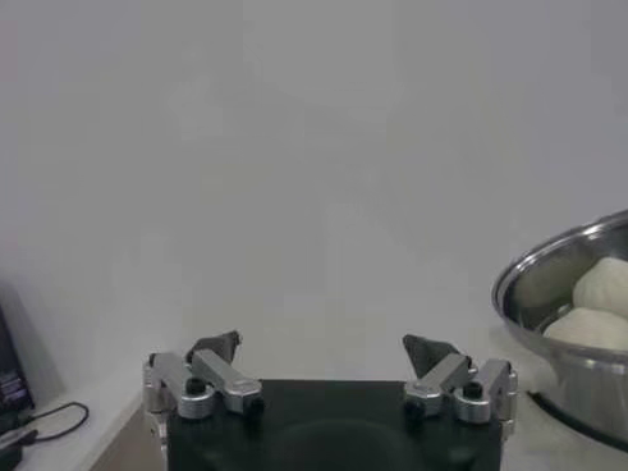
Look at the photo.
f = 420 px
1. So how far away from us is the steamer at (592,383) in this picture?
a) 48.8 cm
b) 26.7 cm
b
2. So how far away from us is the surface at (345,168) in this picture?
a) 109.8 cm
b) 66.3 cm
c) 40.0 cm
b
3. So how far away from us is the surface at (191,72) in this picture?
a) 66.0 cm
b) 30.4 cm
a
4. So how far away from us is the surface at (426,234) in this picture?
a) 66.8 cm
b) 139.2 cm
a
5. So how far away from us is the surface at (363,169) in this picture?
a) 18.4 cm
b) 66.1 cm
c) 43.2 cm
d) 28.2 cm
b
